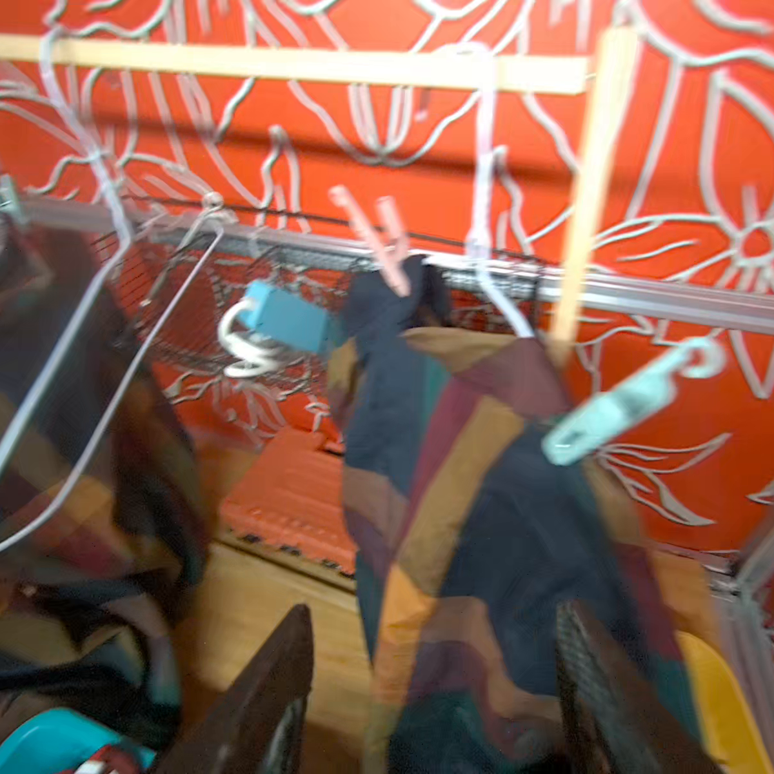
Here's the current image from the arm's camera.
Operator: Please state the horizontal and vertical adjustment that aligns the gripper's axis with the mint-green plastic clothespin located at (613,412).
Robot: Approximately 63 mm right and 6 mm up.
Operator: How far must the end effector move forward until its tips are level with the mint-green plastic clothespin located at (613,412)?
Robot: I'd say 74 mm.
